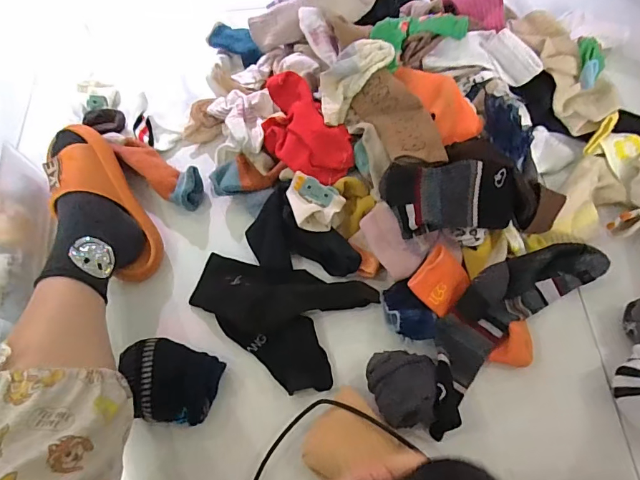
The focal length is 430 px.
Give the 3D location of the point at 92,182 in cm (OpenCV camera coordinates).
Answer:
(-29.8, -7.6, 56.3)

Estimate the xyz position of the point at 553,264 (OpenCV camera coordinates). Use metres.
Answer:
(0.288, 0.031, 0.530)

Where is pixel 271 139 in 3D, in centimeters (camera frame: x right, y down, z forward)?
(-6.8, -14.1, 60.1)

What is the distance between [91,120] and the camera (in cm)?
66.4

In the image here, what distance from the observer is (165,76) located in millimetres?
729

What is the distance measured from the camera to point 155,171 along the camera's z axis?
23.88 inches

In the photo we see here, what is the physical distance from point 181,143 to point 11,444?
455 mm

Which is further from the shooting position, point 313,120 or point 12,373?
point 313,120

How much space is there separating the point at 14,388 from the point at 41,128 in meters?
0.477

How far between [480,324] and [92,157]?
547mm

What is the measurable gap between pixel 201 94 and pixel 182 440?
0.520m

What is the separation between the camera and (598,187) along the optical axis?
0.593 m

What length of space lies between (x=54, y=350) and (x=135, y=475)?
19.1 cm

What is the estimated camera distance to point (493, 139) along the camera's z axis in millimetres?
560

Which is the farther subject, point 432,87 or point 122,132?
point 122,132

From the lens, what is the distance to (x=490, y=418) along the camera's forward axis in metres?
0.505

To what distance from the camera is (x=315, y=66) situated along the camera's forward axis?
66.2 cm

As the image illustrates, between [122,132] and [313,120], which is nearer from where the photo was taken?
[313,120]

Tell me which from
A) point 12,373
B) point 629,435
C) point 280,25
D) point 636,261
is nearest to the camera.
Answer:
point 12,373

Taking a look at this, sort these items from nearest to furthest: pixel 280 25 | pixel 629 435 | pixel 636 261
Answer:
pixel 629 435 → pixel 636 261 → pixel 280 25

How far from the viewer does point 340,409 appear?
0.483m

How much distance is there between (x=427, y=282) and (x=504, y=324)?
10.1 centimetres

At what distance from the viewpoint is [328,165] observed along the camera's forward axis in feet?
1.825
